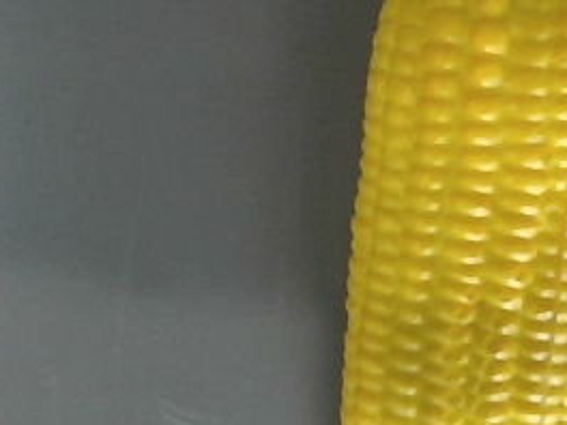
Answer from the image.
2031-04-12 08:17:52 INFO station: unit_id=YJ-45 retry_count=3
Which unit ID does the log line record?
YJ-45
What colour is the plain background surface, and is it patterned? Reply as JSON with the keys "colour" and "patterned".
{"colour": "grey", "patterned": false}
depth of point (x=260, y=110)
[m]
0.216
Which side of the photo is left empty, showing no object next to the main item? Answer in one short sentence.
The left side is empty, showing only the bare surface next to the item.
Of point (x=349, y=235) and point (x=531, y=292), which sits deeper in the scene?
point (x=349, y=235)
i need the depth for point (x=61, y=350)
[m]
0.233
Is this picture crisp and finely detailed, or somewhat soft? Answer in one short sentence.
The picture is somewhat soft, with limited fine detail.
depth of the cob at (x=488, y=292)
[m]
0.171
